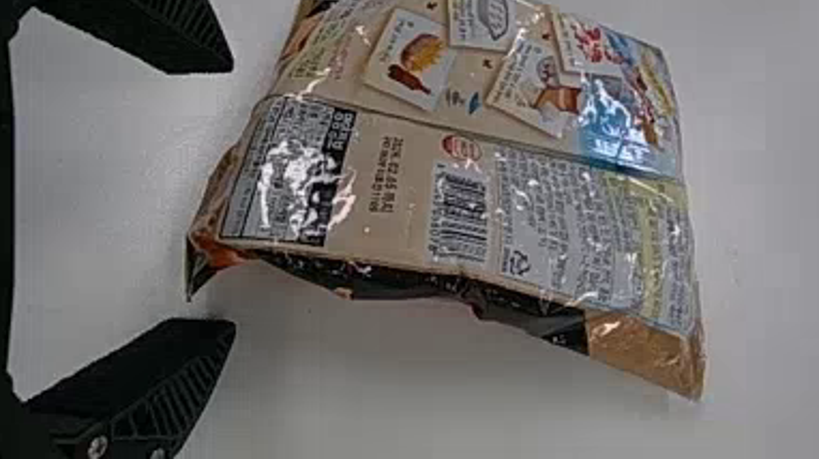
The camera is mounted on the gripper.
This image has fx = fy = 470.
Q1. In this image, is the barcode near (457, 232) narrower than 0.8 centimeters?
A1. No

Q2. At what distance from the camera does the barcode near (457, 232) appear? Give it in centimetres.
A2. 14.9 centimeters

